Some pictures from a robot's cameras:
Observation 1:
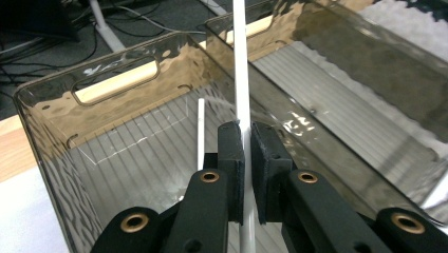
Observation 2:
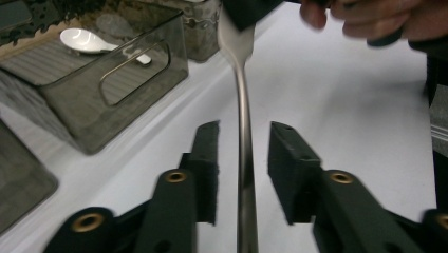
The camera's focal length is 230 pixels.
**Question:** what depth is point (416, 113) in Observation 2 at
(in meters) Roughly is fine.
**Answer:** About 0.25 m.

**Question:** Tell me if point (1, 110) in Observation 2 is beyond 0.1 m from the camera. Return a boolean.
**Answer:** True

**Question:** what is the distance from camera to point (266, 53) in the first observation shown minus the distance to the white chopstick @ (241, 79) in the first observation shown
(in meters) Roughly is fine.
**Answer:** About 0.22 m.

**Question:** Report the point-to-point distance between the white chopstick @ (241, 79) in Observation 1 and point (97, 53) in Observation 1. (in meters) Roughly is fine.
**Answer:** About 1.44 m.

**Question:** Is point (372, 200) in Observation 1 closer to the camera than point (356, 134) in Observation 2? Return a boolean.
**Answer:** True

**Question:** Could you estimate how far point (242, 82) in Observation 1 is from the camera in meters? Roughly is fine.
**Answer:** About 0.12 m.

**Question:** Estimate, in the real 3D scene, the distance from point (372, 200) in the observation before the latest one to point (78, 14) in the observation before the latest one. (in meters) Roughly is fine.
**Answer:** About 1.79 m.

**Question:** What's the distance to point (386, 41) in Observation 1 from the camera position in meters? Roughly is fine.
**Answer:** About 0.26 m.

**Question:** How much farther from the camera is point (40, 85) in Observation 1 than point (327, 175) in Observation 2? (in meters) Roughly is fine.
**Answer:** 0.12 m.

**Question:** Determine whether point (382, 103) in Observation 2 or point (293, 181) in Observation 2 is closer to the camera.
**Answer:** Point (293, 181) in Observation 2.

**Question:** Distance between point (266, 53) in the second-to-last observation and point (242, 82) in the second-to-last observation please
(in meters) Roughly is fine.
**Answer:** About 0.24 m.

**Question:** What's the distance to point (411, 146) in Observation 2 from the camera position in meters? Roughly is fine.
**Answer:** About 0.22 m.

